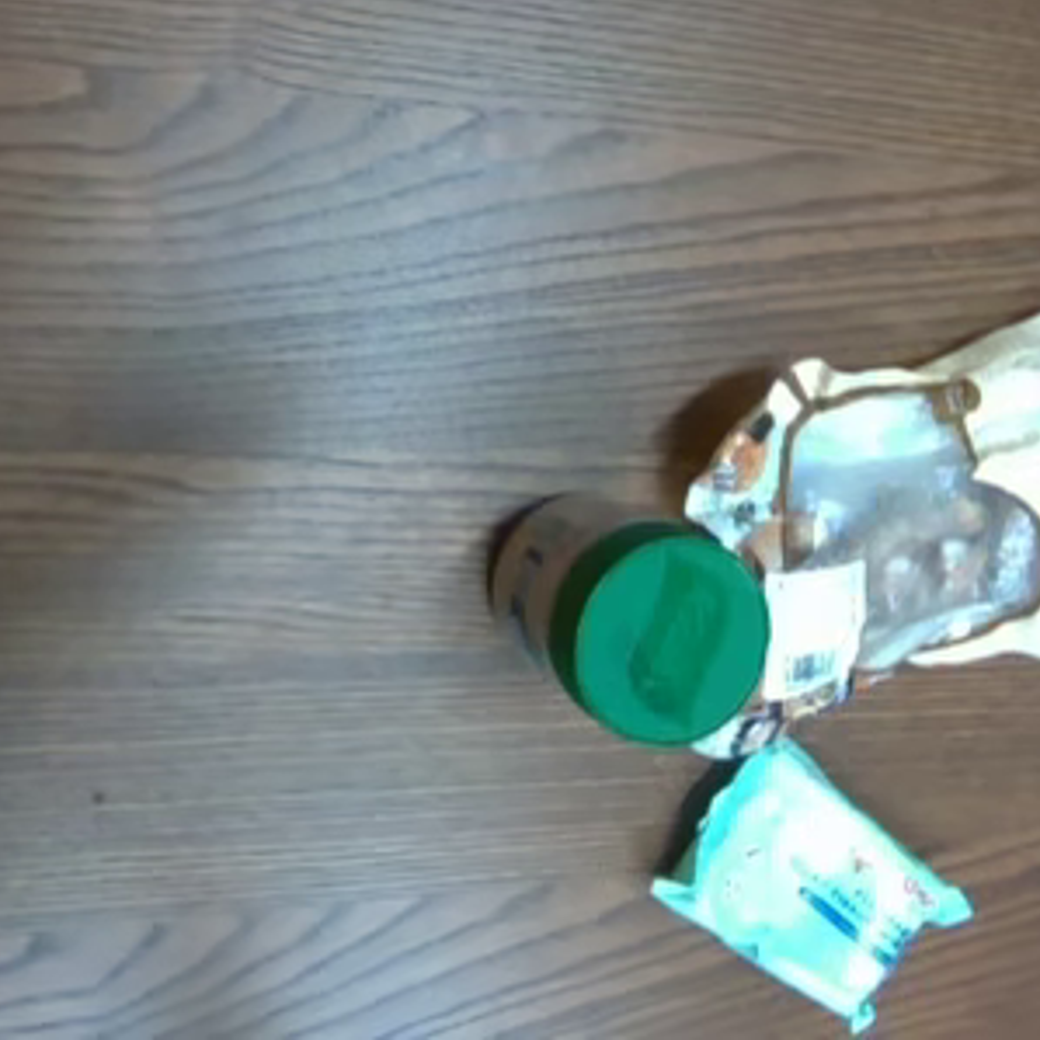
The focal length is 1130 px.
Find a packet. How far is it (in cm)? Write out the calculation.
Location: (801, 885)
Edges: (751, 958), (871, 823)
Size in the image = sqrt((871 - 751)^2 + (958 - 823)^2) = 181 px
Real size: about 7.0 cm
Distance = focal length * real size / size in the image = 1130 * 7.0 / 181 = 43.7 cm
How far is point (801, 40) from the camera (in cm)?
42.9
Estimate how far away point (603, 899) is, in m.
0.434
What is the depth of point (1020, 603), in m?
0.453
